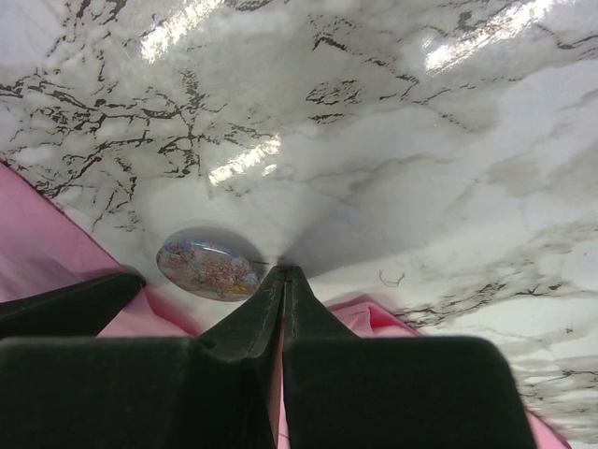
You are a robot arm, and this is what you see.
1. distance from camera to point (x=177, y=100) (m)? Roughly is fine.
Roughly 0.11 meters.
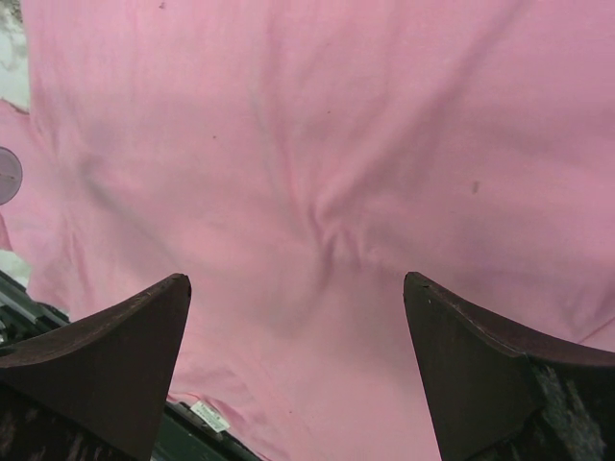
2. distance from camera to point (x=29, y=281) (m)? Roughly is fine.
Roughly 0.41 meters.
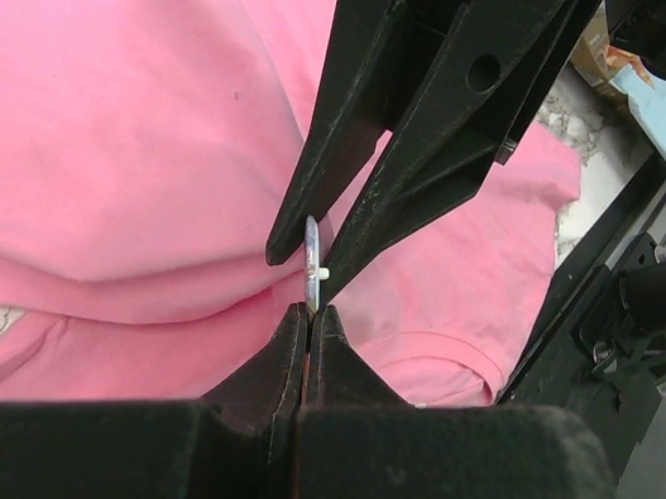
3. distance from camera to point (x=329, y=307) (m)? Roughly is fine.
Roughly 0.14 meters.
